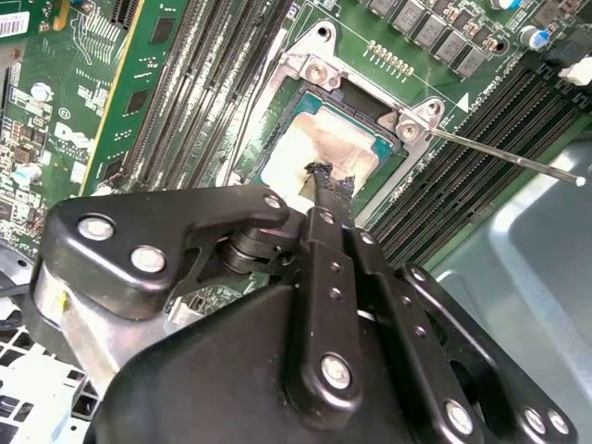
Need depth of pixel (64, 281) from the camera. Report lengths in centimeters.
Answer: 6.8 centimeters
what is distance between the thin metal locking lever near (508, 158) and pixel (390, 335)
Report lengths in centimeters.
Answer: 7.1 centimeters
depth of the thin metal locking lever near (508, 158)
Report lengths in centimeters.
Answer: 11.5 centimeters
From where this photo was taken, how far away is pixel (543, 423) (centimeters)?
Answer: 8.1 centimeters
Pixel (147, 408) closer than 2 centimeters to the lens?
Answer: Nope
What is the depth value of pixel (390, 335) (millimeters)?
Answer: 85 millimeters
